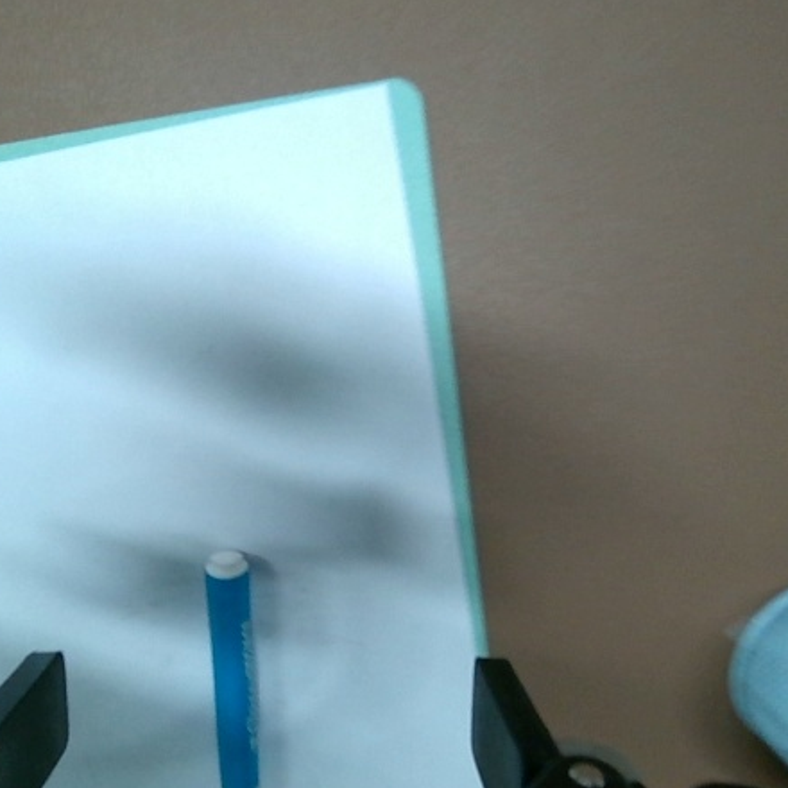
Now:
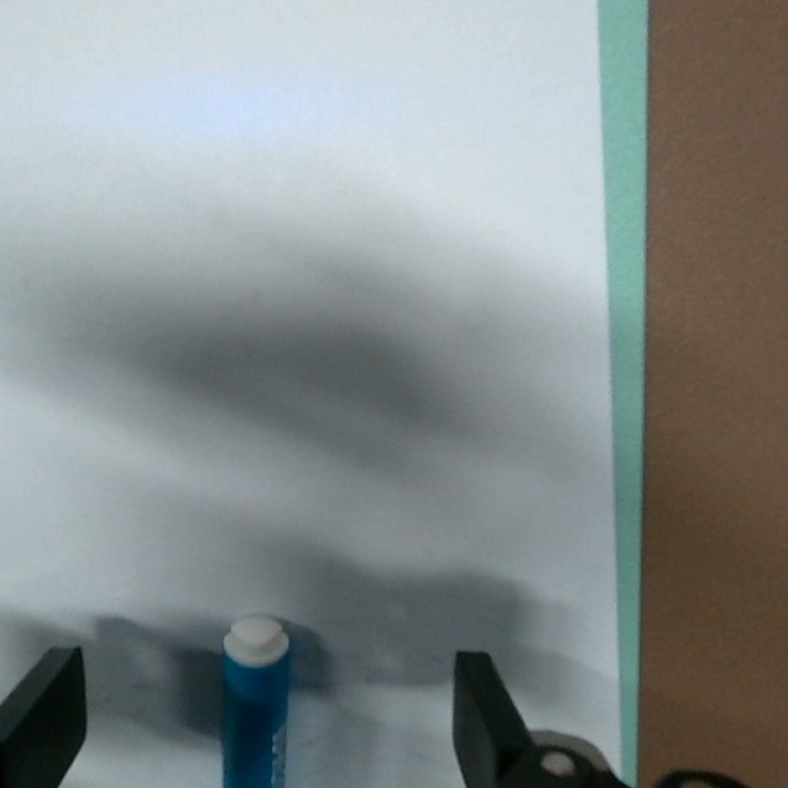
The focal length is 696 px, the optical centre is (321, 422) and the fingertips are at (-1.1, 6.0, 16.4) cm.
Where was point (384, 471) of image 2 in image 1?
[303, 425]
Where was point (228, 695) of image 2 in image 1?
[210, 598]
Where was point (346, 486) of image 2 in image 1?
[282, 436]
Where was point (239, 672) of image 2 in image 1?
[216, 583]
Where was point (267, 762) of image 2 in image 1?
[240, 640]
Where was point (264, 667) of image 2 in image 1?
[233, 578]
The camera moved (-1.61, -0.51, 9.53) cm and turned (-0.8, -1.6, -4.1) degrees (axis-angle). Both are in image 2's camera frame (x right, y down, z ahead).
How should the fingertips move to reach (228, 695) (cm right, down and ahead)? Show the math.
In image 1: (210, 598)
Lens distortion: small
Corrected for the turn = (210, 598) rotated by (0.8, 1.6, 4.1) degrees = (218, 579)
Shift in y = 579 - 695 = -116 px
Pixels from centre = 579 - 422 = 157 px
Depth = (focal length * move down - pixels from centre * move ahead) / shift = (696 * (-0.51) - 157 * 9.53) / (-116) = (-354.96 - 1496.21) / (-116) = -1851.17 / (-116) = 16.0 cm
Right of the camera = (x - centre x) * depth / focal length = (228 - 321) * 16.0 / 696 = -2.1 cm
Down from the camera = (y - centre y) * depth / focal length = (695 - 422) * 16.0 / 696 = 6.3 cm
From the fingertips = (right, down, depth) - fingertips = (-2.1, 6.3, 16.0) - (-1.1, 6.0, 16.4) = (-1.0, 0.3, -0.4) cm
Would closing now pinch that exact spot? yes
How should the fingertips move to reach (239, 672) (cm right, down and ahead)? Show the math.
In image 1: (216, 583)
Lens distortion: small
Corrected for the turn = (216, 583) rotated by (0.8, 1.6, 4.1) degrees = (225, 565)
Shift in y = 565 - 672 = -107 px
Pixels from centre = 565 - 422 = 143 px
Depth = (focal length * move down - pixels from centre * move ahead) / shift = (696 * (-0.51) - 143 * 9.53) / (-107) = (-354.96 - 1362.79) / (-107) = -1717.75 / (-107) = 16.1 cm
Right of the camera = (x - centre x) * depth / focal length = (239 - 321) * 16.1 / 696 = -1.9 cm
Down from the camera = (y - centre y) * depth / focal length = (672 - 422) * 16.1 / 696 = 5.8 cm
From the fingertips = (right, down, depth) - fingertips = (-1.9, 5.8, 16.1) - (-1.1, 6.0, 16.4) = (-0.8, -0.2, -0.3) cm
Would closing now pinch that exact spot? yes
